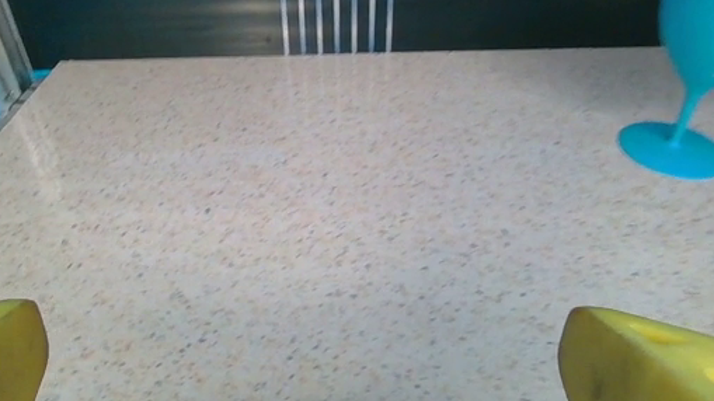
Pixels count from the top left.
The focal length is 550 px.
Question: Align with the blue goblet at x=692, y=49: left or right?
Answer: right

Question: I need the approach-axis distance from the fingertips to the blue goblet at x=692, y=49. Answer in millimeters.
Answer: ~288 mm

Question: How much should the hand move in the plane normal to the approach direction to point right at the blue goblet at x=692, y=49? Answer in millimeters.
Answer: right: 263 mm, then down: 42 mm

